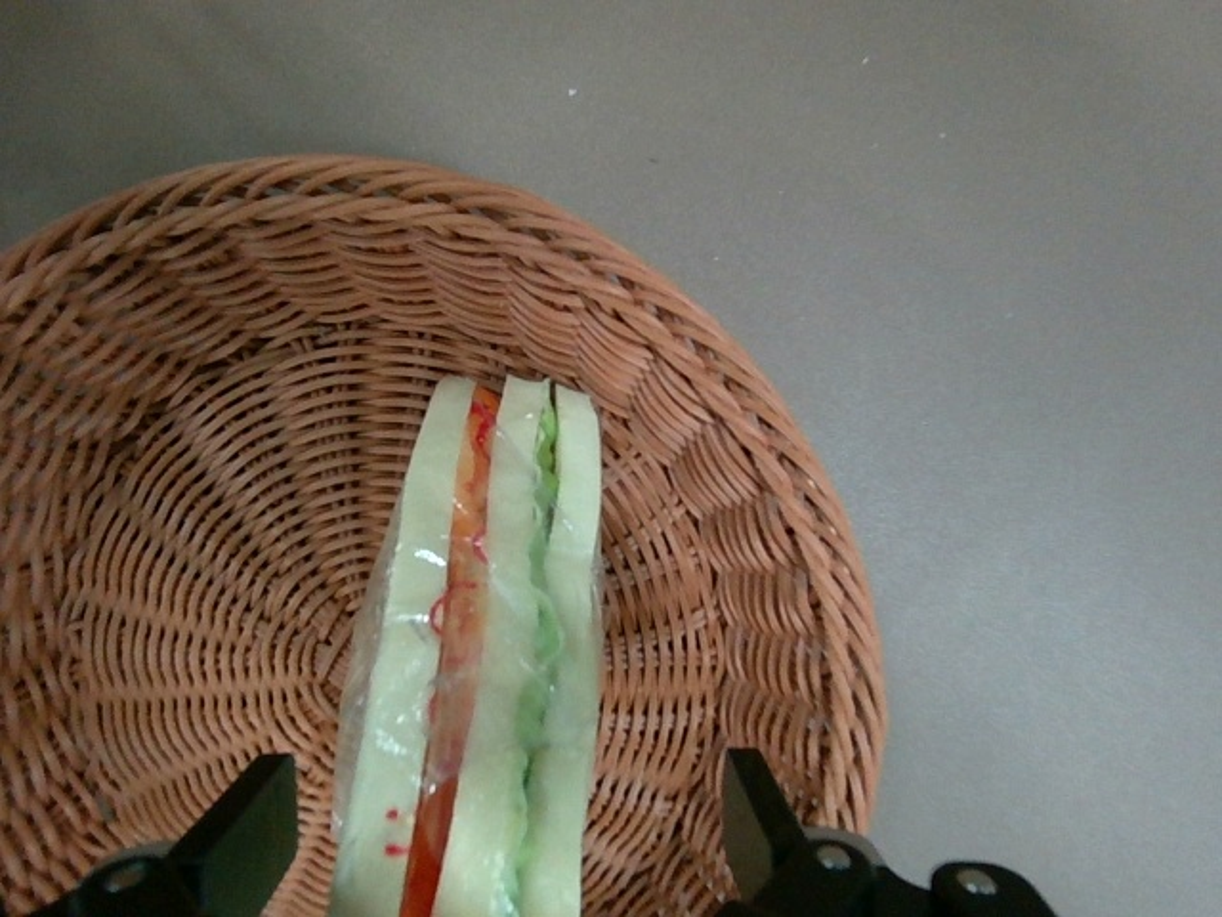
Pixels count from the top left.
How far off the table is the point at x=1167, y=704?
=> Its height is 0.0 cm.
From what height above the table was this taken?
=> The camera is at 23.9 cm.
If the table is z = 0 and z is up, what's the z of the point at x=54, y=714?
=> Its height is 2.3 cm.
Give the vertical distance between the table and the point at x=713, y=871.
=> Its height is 3.0 cm.
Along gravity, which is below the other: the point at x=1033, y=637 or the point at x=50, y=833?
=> The point at x=1033, y=637 is lower.
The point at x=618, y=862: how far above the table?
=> Its height is 1.7 cm.
